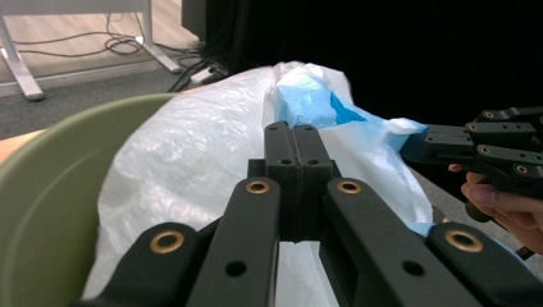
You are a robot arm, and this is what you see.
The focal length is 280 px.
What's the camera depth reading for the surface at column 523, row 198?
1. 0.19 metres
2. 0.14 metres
1.
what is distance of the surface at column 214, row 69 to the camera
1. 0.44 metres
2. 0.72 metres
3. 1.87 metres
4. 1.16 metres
3.
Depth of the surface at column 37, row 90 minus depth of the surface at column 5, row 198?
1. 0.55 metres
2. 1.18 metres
2.
